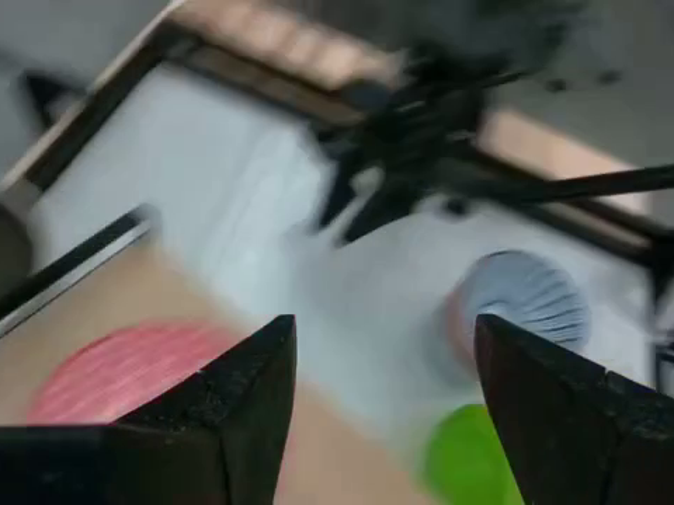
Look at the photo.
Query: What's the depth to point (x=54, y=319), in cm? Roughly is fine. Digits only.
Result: 28
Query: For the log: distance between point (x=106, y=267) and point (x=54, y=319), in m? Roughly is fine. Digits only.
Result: 0.04
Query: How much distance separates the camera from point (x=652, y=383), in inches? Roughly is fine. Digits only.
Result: 21
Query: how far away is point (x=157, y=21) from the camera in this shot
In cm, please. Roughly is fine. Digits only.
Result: 60
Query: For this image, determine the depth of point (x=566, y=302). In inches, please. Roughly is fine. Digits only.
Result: 16
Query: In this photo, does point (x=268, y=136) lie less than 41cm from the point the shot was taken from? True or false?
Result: false
